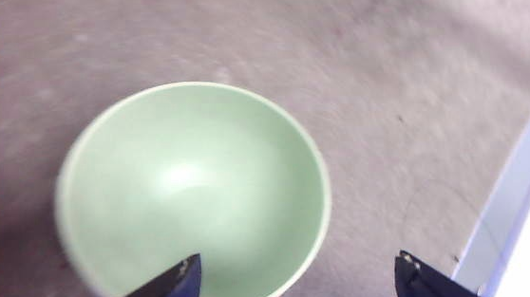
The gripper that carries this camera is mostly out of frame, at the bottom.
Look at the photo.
<question>Could you work out how far sideways the hand has to go to line up with the green bowl at <193, 202>? Round it.</question>
<answer>0.08 m left</answer>
<question>Is the green bowl at <193, 202> still farther away than 0.4 m along the line the tool tip is pointing? (yes/no)</question>
<answer>No</answer>
